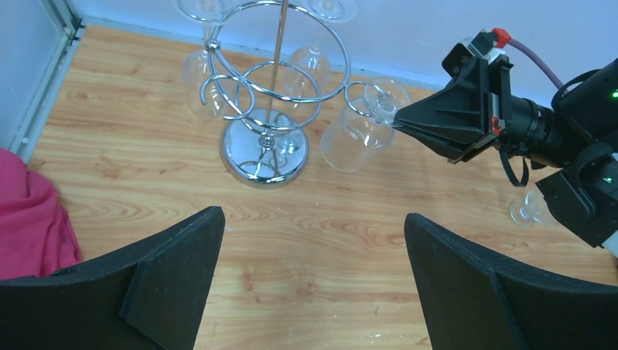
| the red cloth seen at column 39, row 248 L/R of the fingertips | left |
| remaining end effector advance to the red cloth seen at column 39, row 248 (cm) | 8.8 |
